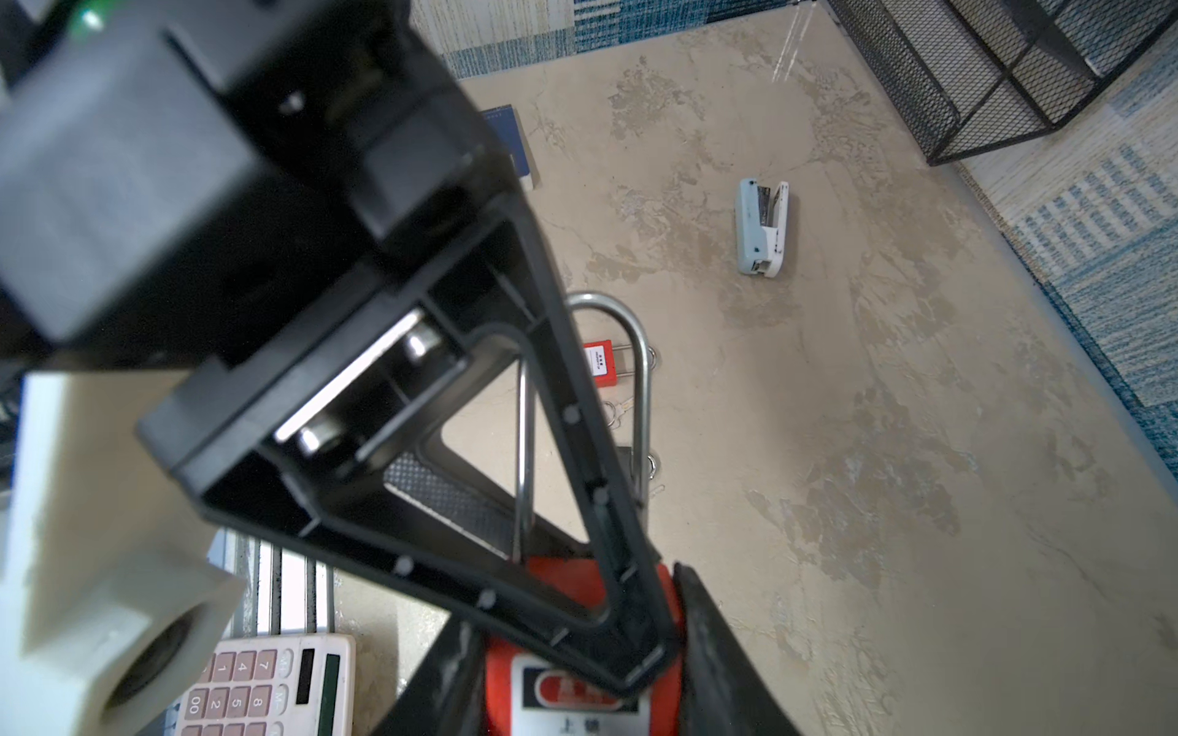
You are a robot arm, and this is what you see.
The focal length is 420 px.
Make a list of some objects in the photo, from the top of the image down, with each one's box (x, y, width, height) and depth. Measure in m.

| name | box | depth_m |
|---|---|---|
| light blue stapler | [736, 178, 52, 99] | 0.431 |
| pink calculator | [177, 634, 178, 102] | 0.309 |

